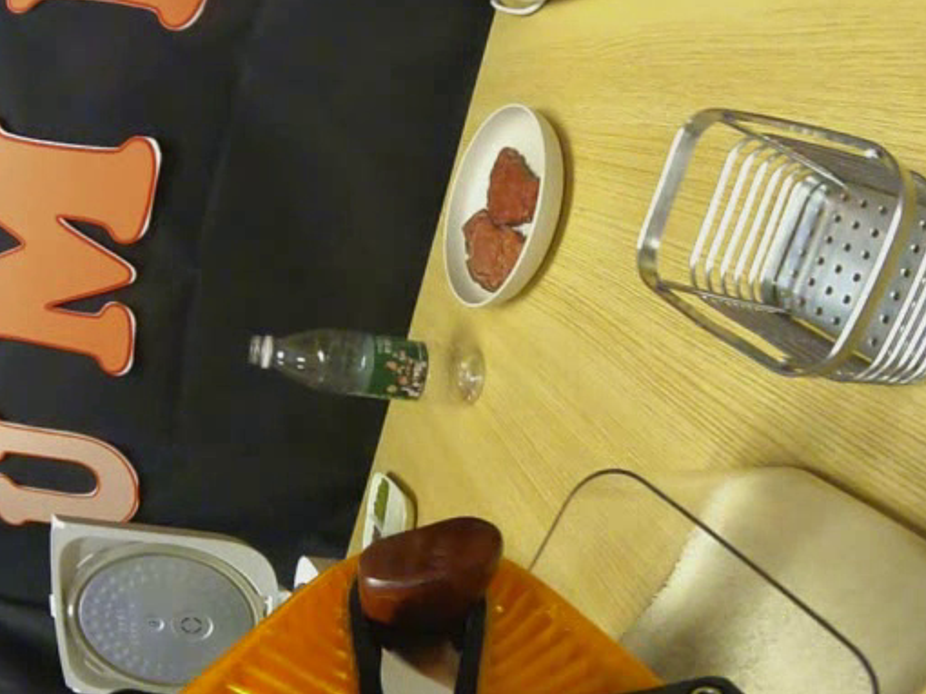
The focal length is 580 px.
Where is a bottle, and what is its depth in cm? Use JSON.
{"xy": [344, 366], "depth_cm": 50.2}
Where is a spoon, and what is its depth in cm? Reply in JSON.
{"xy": [429, 573], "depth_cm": 9.8}
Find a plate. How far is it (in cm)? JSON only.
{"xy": [503, 208], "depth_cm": 52.9}
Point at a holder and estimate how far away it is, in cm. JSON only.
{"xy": [821, 249], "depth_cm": 21.0}
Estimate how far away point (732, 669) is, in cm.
18.2
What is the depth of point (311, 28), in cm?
67.1
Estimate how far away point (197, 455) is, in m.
0.86
